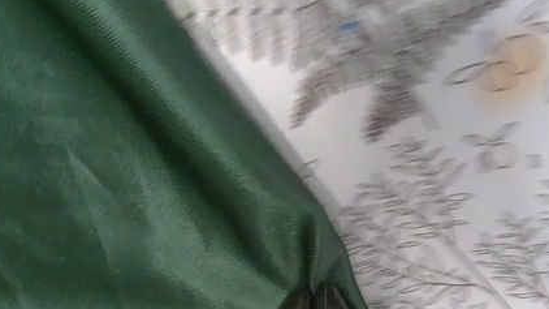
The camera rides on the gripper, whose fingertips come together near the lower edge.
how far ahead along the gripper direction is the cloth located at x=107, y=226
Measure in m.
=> 0.016 m
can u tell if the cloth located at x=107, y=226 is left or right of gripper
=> Left
